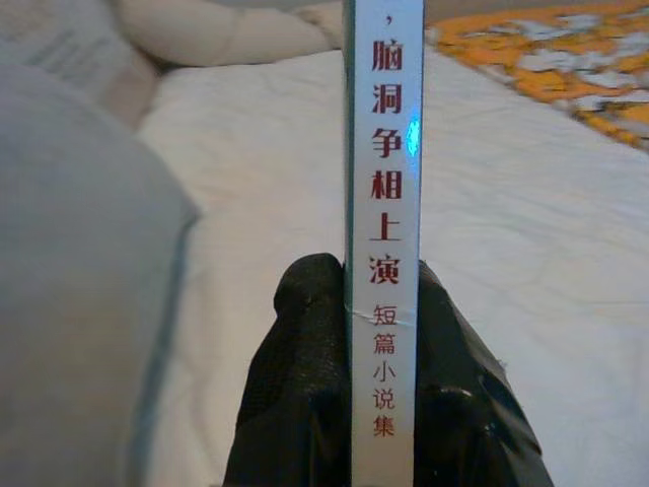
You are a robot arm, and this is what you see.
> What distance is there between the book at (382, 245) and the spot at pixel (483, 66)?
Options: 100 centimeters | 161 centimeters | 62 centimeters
100 centimeters
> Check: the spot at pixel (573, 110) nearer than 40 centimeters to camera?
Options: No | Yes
No
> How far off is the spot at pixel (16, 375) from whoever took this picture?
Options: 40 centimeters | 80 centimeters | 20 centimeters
20 centimeters
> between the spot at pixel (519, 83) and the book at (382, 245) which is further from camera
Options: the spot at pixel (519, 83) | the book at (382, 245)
the spot at pixel (519, 83)
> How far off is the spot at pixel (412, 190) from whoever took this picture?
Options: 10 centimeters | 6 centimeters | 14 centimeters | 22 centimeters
6 centimeters
